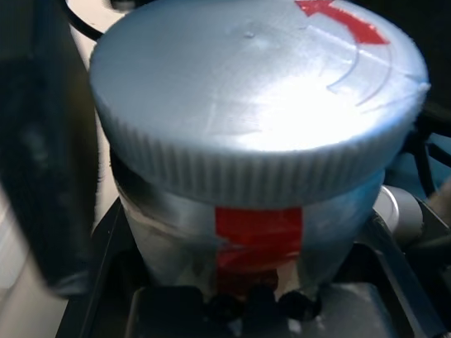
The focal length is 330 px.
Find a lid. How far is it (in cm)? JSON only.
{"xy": [244, 96], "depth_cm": 5.8}
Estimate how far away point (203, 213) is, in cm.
6.1
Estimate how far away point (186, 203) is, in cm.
6.1
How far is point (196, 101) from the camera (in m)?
0.057
